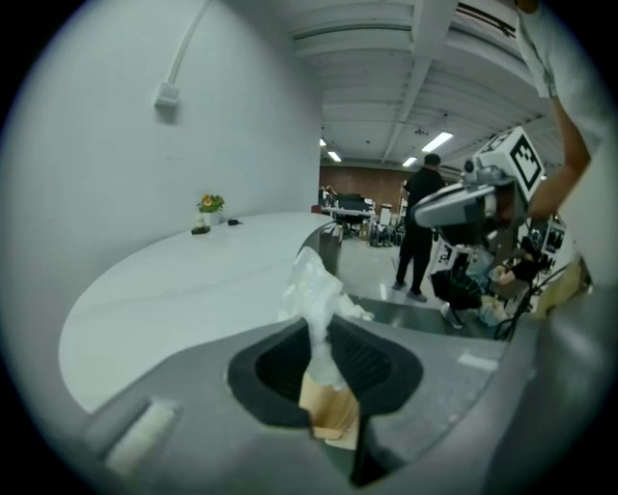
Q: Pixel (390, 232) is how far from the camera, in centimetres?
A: 321.0 cm
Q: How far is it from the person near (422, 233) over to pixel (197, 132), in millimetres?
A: 1872 mm
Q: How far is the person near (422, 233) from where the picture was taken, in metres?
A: 1.286 m
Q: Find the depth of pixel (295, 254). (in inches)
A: 15.0 in
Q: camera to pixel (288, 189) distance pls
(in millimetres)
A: 1264 mm
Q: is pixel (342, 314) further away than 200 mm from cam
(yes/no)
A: no
